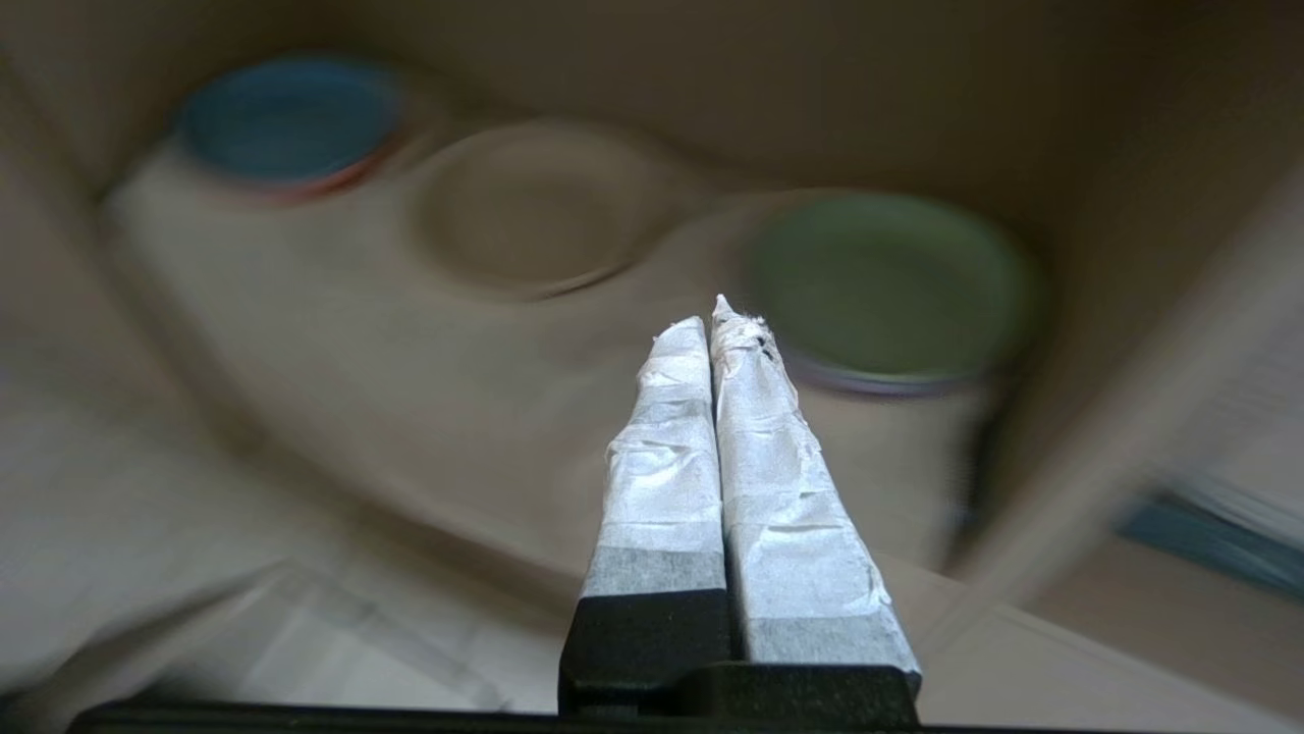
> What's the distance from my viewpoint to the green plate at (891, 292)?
About 451 mm from the camera.
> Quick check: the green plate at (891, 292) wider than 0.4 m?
No
